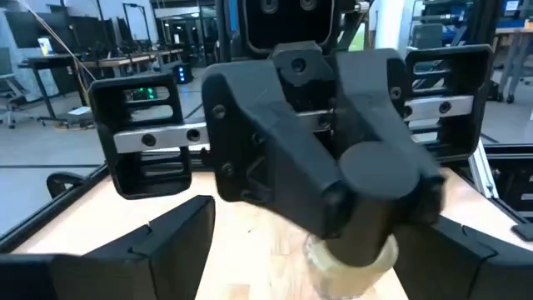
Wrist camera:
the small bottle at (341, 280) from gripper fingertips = 1.6 inches
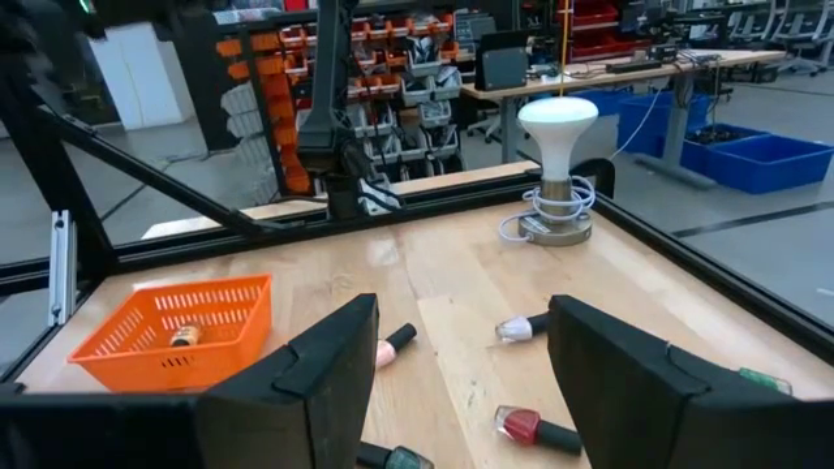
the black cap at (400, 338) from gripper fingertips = 11.9 inches
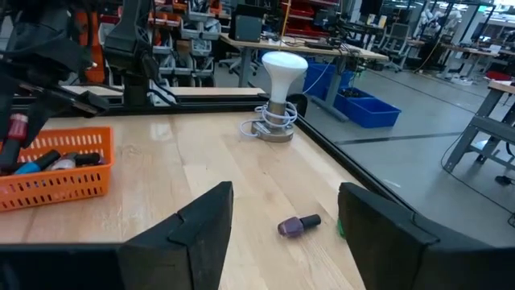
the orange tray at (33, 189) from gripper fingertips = 13.3 inches
